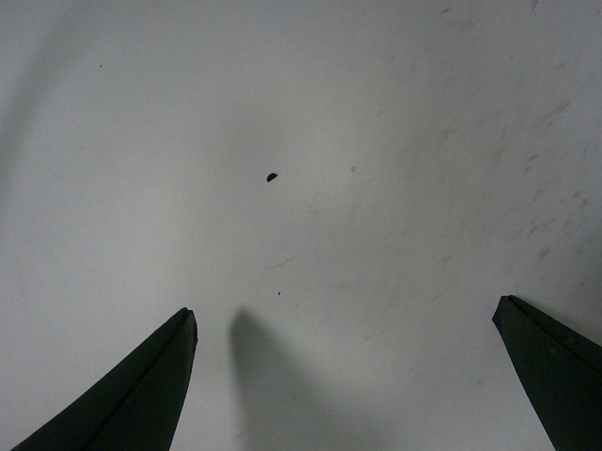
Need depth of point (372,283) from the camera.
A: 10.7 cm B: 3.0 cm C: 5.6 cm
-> A: 10.7 cm
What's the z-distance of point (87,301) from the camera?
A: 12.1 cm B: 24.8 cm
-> A: 12.1 cm
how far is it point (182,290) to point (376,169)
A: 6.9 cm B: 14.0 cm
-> A: 6.9 cm
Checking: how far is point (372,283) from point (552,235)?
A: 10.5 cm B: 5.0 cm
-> B: 5.0 cm
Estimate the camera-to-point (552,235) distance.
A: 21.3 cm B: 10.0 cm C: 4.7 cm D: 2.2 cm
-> B: 10.0 cm
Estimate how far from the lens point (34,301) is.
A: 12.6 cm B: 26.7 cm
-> A: 12.6 cm
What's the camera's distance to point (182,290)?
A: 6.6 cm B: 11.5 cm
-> B: 11.5 cm
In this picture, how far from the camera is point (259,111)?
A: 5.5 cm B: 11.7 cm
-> B: 11.7 cm
